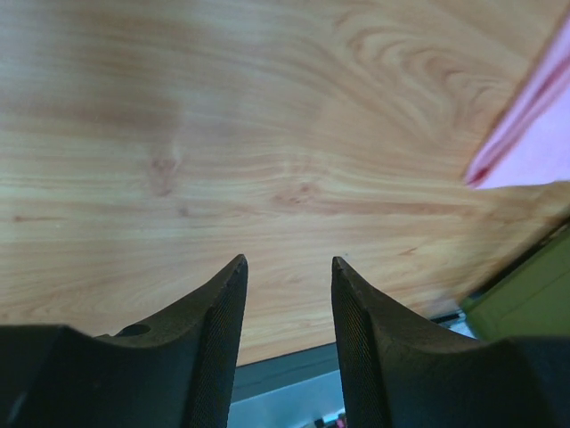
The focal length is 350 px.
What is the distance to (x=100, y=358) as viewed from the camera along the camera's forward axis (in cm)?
4.0

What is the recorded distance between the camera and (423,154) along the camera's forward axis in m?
0.255

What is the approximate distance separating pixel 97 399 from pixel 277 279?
265 millimetres

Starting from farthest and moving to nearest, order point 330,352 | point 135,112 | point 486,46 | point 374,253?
point 330,352
point 374,253
point 486,46
point 135,112

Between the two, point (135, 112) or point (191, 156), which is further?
point (191, 156)

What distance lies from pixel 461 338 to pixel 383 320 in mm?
17

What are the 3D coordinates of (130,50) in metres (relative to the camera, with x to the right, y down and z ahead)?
(-0.060, -0.062, 0.129)

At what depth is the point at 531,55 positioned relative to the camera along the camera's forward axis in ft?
0.735

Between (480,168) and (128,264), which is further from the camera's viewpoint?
(480,168)

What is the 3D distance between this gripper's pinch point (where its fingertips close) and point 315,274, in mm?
181

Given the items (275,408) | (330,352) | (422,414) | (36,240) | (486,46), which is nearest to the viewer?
(422,414)

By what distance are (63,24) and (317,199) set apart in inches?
6.58

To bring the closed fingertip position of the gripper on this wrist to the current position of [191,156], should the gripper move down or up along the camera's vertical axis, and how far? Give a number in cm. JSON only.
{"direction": "up", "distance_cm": 5.1}

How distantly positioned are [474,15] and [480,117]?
3.39 inches

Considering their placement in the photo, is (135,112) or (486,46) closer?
(135,112)

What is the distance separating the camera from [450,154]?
270mm

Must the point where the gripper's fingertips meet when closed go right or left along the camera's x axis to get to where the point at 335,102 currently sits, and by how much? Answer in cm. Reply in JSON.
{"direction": "right", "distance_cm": 2.5}

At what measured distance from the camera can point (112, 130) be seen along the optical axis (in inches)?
5.85

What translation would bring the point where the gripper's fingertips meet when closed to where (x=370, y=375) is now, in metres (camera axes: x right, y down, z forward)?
(0.019, 0.015, -0.073)

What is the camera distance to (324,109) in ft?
0.614

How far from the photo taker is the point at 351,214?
274 mm

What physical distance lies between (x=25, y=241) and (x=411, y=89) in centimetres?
22.2

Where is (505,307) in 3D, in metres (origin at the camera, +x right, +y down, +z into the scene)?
(0.365, 0.154, 0.585)

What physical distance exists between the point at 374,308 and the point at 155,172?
0.425ft

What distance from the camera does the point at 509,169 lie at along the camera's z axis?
31.9cm

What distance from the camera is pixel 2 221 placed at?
158 mm

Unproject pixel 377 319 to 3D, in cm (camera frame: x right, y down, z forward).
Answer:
(2.1, 2.5, 8.3)
